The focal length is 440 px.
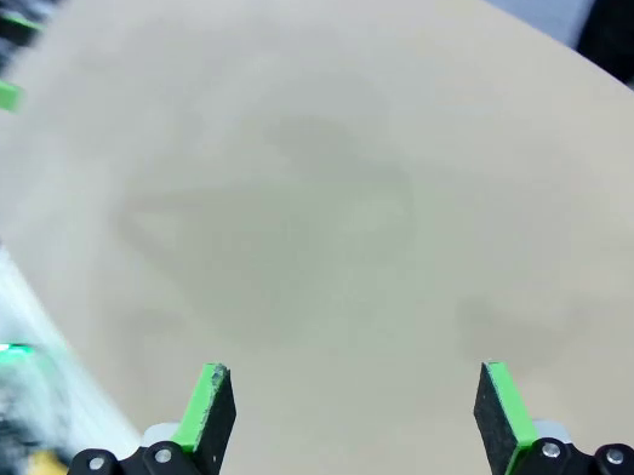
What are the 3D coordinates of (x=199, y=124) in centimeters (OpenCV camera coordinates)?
(-12.6, -12.2, 44.8)

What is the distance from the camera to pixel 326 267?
38.1 centimetres

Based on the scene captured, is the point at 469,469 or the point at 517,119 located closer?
the point at 469,469

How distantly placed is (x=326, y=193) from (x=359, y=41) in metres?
0.172

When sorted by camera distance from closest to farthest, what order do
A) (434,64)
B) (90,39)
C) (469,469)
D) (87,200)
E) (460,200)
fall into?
(469,469), (460,200), (434,64), (87,200), (90,39)

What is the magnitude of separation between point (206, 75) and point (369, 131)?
0.662 ft

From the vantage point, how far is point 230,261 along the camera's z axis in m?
0.403

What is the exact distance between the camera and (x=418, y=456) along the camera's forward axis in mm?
323

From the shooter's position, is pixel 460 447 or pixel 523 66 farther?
pixel 523 66

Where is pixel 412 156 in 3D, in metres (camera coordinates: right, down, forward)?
(0.086, -0.073, 0.386)

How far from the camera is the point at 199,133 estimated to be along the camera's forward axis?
445 mm

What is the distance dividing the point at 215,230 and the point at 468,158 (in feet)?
0.807

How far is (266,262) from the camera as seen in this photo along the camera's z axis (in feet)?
1.297

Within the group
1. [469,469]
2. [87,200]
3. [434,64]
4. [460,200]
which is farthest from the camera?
[87,200]

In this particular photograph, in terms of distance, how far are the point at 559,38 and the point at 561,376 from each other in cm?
148.1

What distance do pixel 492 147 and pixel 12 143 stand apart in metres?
0.639

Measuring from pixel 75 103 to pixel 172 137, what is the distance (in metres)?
0.193

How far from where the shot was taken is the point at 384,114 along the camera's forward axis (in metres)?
0.402

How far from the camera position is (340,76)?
1.386 ft

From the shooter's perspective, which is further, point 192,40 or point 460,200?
point 192,40

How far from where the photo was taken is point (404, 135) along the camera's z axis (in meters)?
0.392

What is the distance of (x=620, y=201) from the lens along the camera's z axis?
1.084ft

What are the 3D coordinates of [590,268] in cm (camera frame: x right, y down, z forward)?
(23.5, 2.4, 32.4)
